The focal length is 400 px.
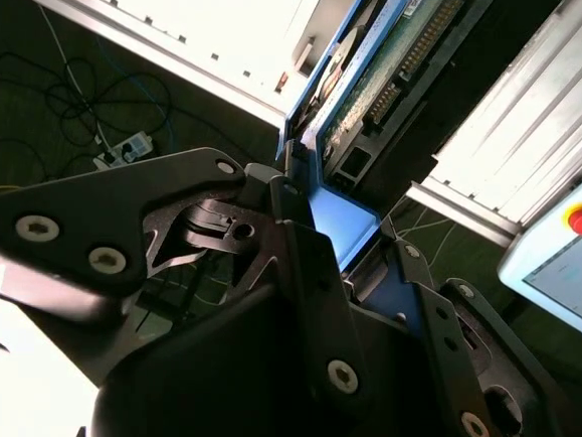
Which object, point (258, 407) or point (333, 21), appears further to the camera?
point (333, 21)

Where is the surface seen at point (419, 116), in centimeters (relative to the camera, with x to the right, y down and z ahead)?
(3.7, -3.0, 11.5)

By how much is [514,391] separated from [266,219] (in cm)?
7.6

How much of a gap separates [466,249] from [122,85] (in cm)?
138.9

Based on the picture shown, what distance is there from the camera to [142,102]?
132.1 cm

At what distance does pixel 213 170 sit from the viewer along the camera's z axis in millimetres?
107

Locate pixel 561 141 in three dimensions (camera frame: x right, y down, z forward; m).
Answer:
(0.318, -0.091, 0.463)

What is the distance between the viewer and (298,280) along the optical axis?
0.270 feet

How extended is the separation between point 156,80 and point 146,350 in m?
1.371

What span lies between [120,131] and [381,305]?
1.445 meters

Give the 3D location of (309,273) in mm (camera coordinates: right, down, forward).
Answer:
(4, 12, 85)

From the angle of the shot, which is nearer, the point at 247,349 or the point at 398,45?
the point at 247,349

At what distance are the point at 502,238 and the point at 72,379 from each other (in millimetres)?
573

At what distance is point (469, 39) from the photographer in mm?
104

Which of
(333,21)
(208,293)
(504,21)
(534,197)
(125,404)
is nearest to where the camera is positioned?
(125,404)

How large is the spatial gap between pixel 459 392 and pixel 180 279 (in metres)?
1.639

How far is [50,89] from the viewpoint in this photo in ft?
4.311

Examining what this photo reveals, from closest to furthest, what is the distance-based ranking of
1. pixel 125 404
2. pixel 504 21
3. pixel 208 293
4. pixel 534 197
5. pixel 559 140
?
pixel 125 404 < pixel 504 21 < pixel 559 140 < pixel 534 197 < pixel 208 293

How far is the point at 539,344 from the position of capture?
1.735 m

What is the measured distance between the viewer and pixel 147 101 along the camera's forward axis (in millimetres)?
1318

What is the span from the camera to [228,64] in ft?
1.467

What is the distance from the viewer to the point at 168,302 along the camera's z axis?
1541mm
